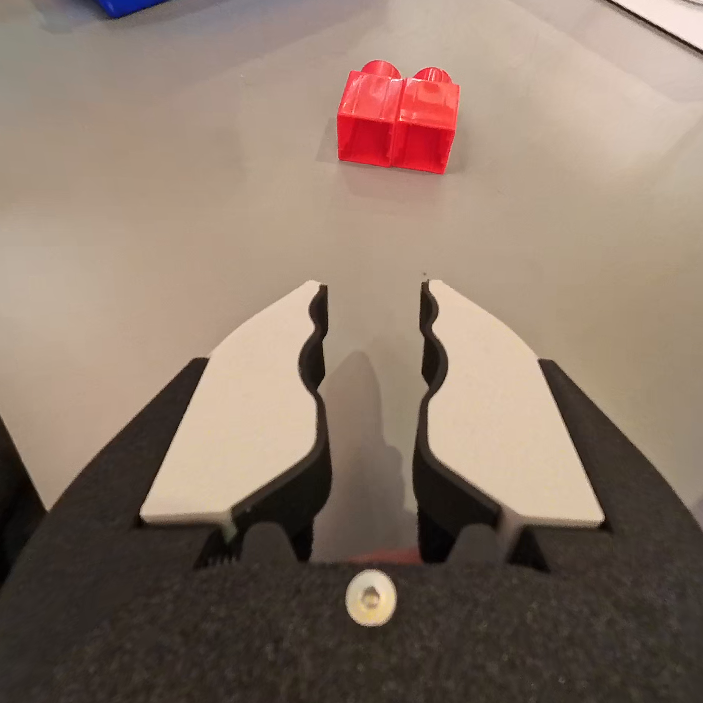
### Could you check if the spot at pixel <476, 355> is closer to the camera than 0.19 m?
yes

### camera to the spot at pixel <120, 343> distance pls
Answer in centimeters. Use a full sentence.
The spot at pixel <120, 343> is at a depth of 19.4 cm.

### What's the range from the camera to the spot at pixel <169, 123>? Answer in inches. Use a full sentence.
From the viewpoint of this photo, the spot at pixel <169, 123> is 9.7 in away.

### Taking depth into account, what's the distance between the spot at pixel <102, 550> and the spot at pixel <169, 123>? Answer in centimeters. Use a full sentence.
The direct distance between the spot at pixel <102, 550> and the spot at pixel <169, 123> works out to 26.0 cm.

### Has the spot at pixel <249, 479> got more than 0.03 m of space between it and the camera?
yes

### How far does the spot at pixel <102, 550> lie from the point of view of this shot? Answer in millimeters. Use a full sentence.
The range from the camera to the spot at pixel <102, 550> is 62 mm.

